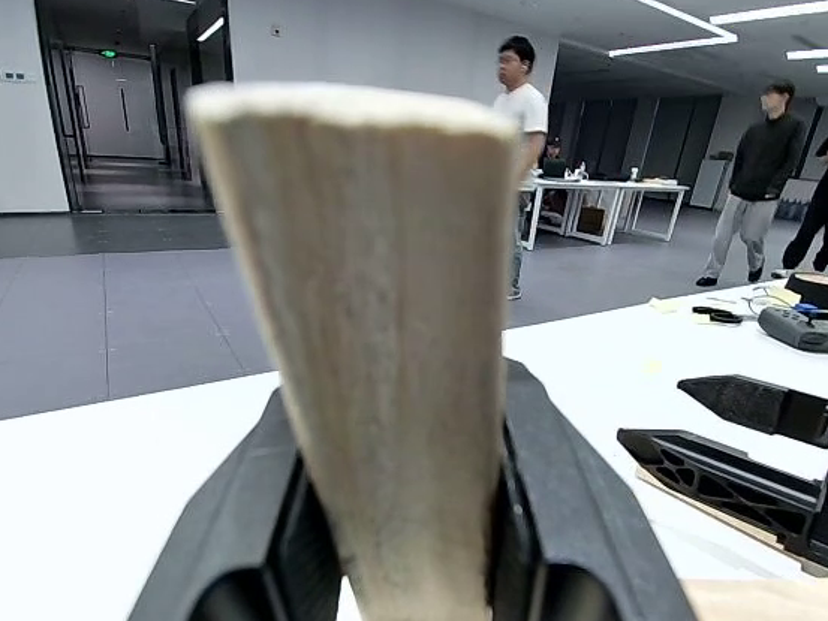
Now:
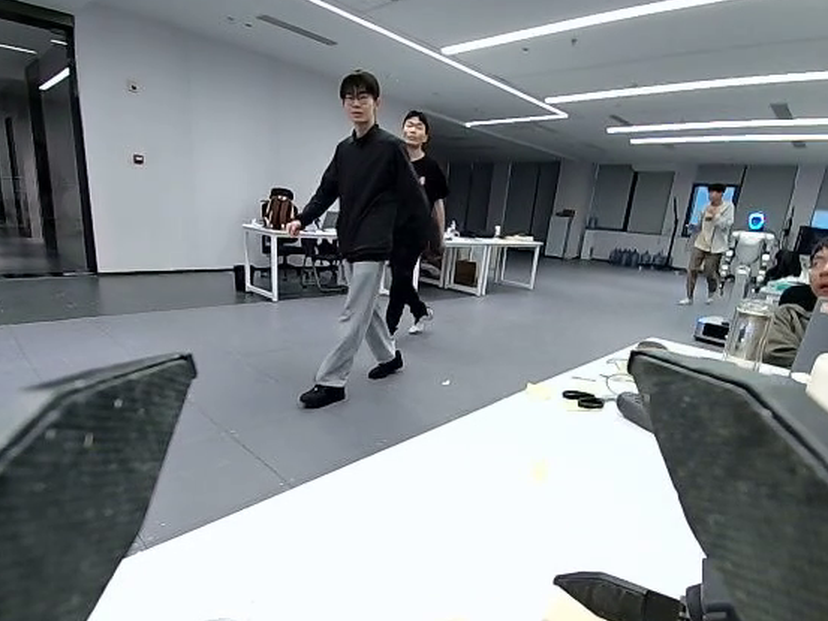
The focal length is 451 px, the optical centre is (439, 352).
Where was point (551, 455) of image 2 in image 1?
[671, 357]
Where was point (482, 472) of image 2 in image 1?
[591, 359]
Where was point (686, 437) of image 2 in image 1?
on the gripper
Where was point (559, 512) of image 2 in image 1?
[673, 399]
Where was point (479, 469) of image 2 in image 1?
[588, 356]
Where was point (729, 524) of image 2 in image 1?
on the gripper
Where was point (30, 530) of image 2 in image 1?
on the gripper
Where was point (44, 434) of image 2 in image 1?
on the gripper
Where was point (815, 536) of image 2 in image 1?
on the gripper
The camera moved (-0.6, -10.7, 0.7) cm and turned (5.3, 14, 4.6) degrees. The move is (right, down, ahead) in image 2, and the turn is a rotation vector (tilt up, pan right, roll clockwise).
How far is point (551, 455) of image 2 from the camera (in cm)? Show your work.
Match in image 1: (671, 357)
Lens distortion: small
Corrected for the turn = (671, 357) rotated by (-5.3, -14, -4.6) degrees = (547, 384)
Parallax in y = 384 - 455 = -71 px
Pixels from centre = 384 - 352 = 32 px
Depth = (focal length · move down - pixels from centre · move ahead) / parallax = (451 · (-10.7) - 32 · 0.7) / (-71) = (-4825.7 - 22.4) / (-71) = -4848.1 / (-71) = 68.3 cm
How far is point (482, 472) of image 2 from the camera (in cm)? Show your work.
Match in image 1: (591, 359)
Lens distortion: small
Corrected for the turn = (591, 359) rotated by (-5.3, -14, -4.6) degrees = (478, 392)
Parallax in y = 392 - 472 = -80 px
Pixels from centre = 392 - 352 = 40 px
Depth = (focal length · move down - pixels from centre · move ahead) / parallax = (451 · (-10.7) - 40 · 0.7) / (-80) = (-4825.7 - 28) / (-80) = -4853.7 / (-80) = 60.7 cm
